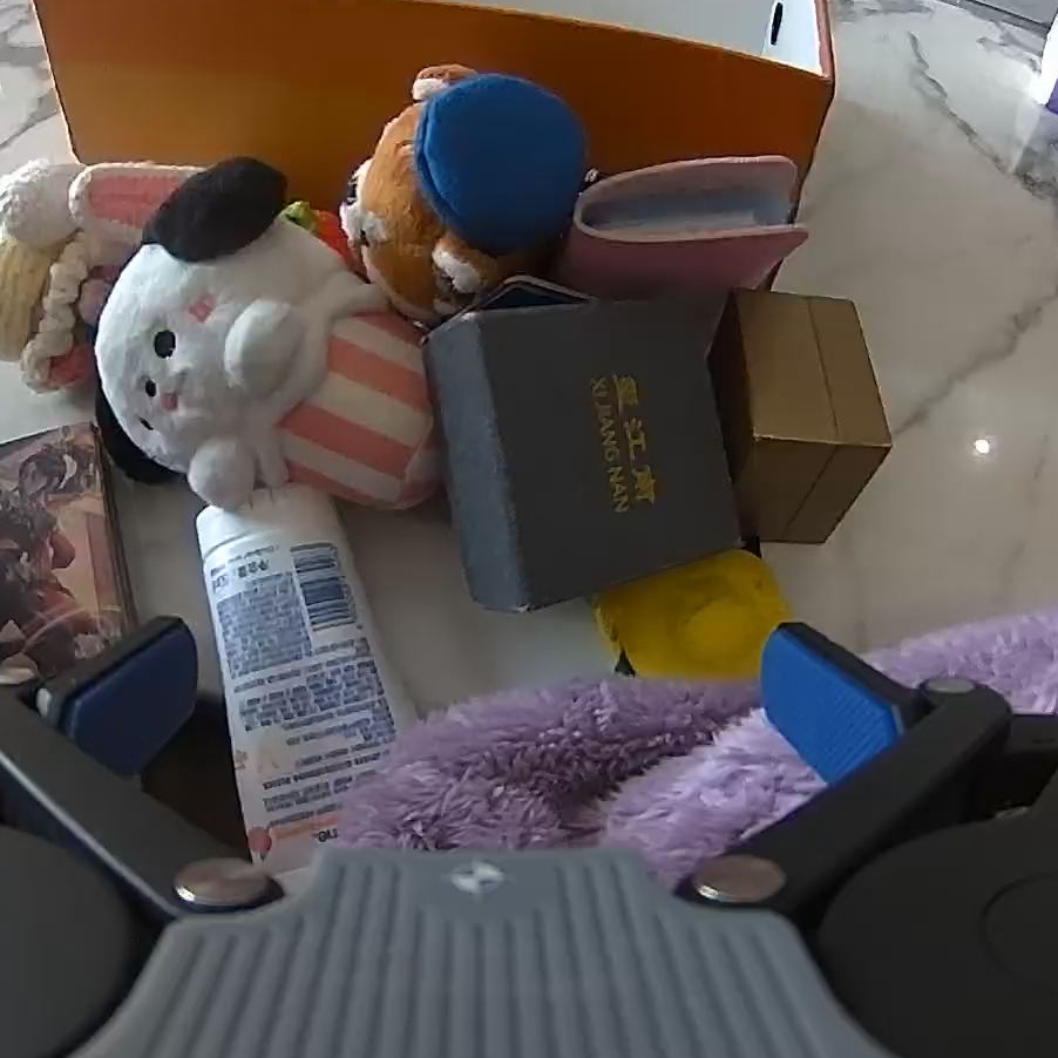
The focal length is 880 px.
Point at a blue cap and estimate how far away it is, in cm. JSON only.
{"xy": [500, 155], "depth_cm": 20.3}
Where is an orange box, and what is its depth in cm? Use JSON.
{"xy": [265, 6], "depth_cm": 25.7}
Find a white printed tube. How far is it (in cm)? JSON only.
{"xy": [311, 705], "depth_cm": 21.2}
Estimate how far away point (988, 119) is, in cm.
44.5
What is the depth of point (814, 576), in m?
0.260
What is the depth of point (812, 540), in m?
0.262
